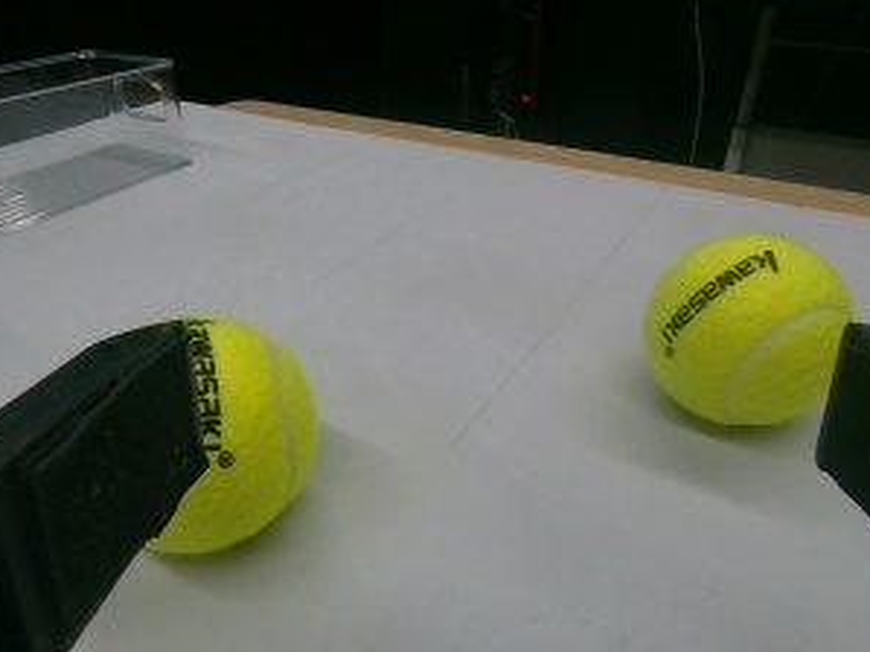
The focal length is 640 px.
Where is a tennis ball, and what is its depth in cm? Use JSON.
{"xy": [749, 309], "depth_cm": 19.0}
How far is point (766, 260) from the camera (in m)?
0.195
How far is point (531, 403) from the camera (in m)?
0.240
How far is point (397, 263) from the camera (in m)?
0.336
